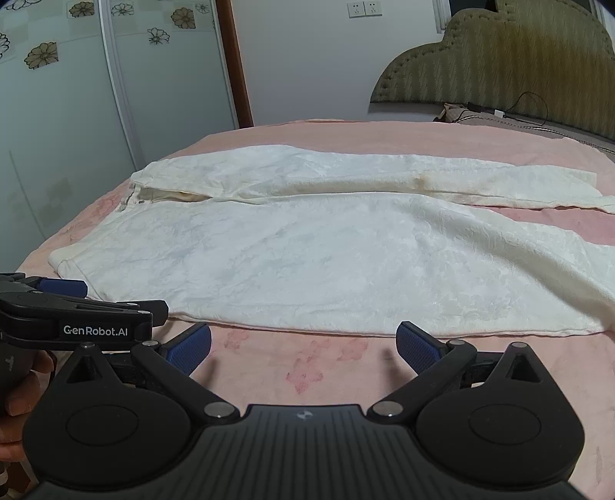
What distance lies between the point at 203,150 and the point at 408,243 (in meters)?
0.61

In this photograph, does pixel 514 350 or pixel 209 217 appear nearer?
pixel 514 350

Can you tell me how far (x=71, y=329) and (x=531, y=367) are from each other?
0.577 ft

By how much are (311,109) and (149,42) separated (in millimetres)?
956

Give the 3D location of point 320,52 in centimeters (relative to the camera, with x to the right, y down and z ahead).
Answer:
(6.9, -111.6, 124.2)

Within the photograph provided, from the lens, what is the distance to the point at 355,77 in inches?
50.27

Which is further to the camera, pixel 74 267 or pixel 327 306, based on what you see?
pixel 74 267

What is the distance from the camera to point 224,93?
139.5cm

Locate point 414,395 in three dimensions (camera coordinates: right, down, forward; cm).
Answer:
(2.6, 3.3, 6.2)

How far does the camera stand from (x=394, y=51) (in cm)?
112.6

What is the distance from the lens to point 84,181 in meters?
0.71

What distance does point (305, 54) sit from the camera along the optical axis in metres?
1.27

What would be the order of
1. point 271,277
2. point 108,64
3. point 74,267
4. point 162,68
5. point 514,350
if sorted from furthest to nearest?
point 162,68, point 108,64, point 74,267, point 271,277, point 514,350

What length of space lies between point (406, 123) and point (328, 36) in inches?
38.75

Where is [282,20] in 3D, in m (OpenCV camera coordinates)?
(-0.138, -1.321, 1.166)

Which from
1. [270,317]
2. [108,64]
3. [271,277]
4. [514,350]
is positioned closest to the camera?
[514,350]

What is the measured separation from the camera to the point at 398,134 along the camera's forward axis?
0.58 metres

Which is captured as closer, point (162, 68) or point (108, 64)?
point (108, 64)

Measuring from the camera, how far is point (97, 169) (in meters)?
0.76

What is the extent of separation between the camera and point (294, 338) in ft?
0.53

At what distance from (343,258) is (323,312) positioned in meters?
0.06

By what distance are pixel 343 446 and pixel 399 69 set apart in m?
1.55

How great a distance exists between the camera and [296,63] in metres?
1.31
